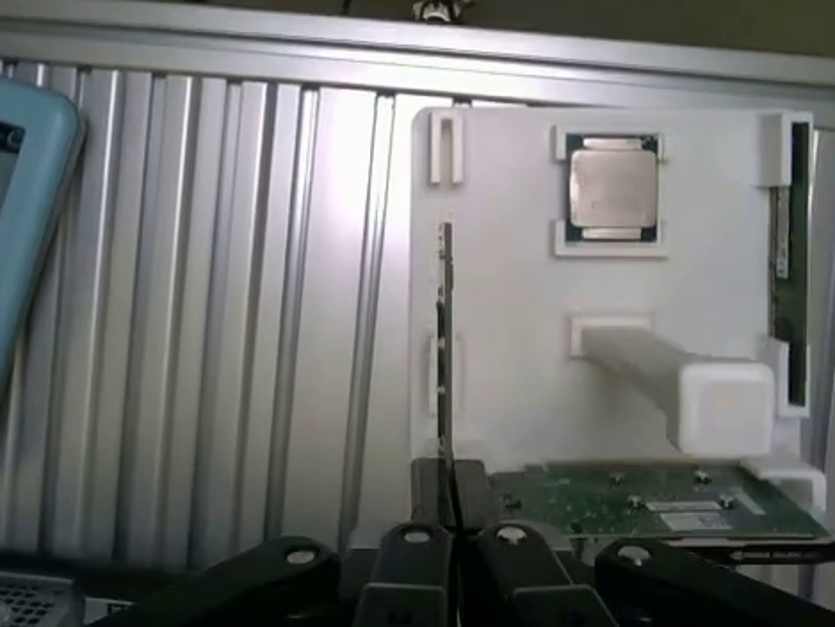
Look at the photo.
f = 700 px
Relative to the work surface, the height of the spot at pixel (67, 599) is 21 millimeters.
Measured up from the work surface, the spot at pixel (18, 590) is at 18 millimeters.
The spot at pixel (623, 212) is 21 millimeters above the work surface.
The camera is 364 millimeters above the work surface.
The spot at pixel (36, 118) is 34 millimeters above the work surface.
